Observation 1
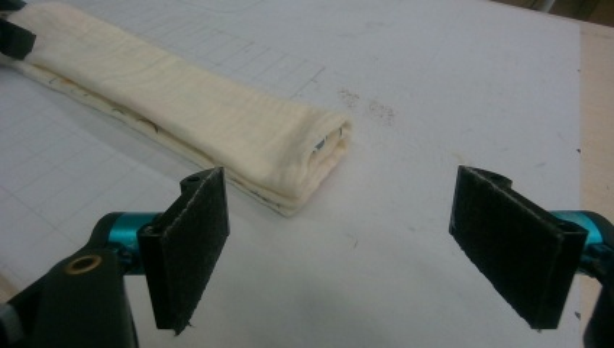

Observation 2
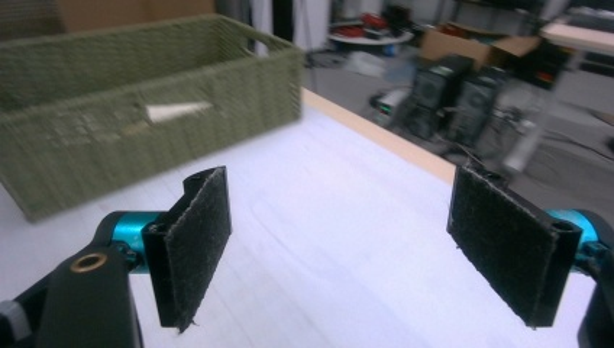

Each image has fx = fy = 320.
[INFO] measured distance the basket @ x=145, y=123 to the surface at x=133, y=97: 3.4 cm.
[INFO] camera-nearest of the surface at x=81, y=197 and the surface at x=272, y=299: The surface at x=272, y=299.
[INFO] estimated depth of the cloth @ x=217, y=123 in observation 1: 19.1 cm.
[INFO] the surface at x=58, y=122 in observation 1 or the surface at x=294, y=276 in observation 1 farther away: The surface at x=58, y=122 in observation 1.
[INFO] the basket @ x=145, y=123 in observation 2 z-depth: 37.1 cm.
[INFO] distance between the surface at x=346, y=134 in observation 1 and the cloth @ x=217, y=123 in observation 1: 7.8 cm.
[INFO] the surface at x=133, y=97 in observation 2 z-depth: 34.9 cm.
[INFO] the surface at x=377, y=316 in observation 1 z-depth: 13.7 cm.
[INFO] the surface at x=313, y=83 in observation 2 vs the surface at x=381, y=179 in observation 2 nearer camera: The surface at x=381, y=179 in observation 2.
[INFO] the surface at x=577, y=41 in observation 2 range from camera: 103.7 cm.
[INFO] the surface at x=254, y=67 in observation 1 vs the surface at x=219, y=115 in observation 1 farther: The surface at x=254, y=67 in observation 1.
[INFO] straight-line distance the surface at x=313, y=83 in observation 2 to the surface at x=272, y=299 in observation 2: 217.5 cm.
